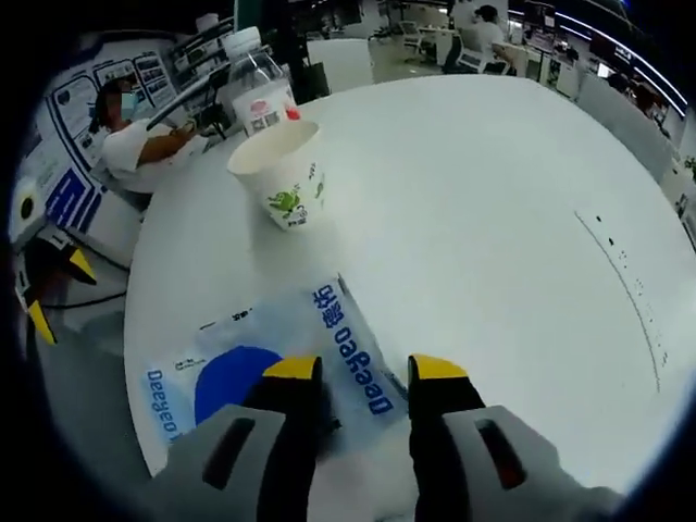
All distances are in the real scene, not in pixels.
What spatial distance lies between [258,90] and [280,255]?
5.62 inches

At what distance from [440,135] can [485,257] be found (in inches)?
7.22

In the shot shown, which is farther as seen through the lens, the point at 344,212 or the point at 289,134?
the point at 344,212

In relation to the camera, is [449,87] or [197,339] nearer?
[197,339]

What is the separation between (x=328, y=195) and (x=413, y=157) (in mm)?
105

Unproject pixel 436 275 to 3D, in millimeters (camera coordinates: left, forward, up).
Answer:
(-57, 161, -15)

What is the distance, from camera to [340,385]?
0.119 m

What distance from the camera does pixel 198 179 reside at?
30.1cm

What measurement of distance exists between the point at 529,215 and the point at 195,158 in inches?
22.13

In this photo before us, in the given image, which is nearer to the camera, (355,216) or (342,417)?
(342,417)

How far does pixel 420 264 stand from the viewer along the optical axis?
0.167 meters

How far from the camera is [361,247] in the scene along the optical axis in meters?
0.182

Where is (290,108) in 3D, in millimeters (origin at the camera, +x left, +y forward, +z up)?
(57, 163, 127)

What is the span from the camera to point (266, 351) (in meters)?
0.137

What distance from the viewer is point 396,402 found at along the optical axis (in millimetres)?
100

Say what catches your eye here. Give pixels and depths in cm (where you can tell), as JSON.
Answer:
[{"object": "cup", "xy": [283, 174], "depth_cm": 13.8}, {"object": "person", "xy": [131, 147]}, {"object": "wipes pack", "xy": [250, 364], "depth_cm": 13.1}]

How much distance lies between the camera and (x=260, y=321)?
0.144 m

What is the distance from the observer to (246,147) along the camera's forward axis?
0.156 metres
